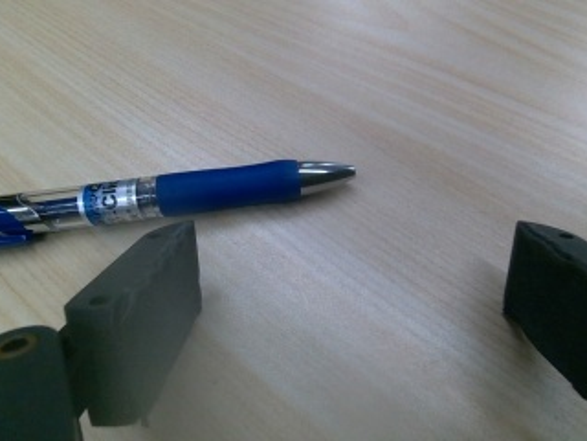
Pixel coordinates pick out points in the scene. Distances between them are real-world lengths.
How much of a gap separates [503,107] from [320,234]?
79 millimetres

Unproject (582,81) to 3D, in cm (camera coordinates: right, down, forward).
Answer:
(10.3, -5.0, 13.6)

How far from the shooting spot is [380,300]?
0.102 meters

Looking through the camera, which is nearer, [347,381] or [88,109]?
[347,381]

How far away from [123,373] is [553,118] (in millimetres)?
144

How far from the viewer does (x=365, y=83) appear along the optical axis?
0.461ft

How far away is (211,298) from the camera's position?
0.105 meters

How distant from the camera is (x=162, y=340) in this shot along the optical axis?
0.074 meters

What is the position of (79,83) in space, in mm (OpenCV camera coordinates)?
(-77, -49, 148)

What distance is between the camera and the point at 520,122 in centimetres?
12.9

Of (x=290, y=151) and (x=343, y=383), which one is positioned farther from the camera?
(x=290, y=151)

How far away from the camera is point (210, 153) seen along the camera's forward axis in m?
0.129

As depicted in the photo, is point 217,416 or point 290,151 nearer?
point 217,416

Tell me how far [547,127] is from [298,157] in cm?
8.3

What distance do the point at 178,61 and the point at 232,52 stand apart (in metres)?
0.020

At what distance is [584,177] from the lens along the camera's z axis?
0.384 feet

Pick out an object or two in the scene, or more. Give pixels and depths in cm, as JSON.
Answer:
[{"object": "pen", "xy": [204, 188], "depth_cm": 11.0}]

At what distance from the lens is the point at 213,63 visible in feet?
0.490
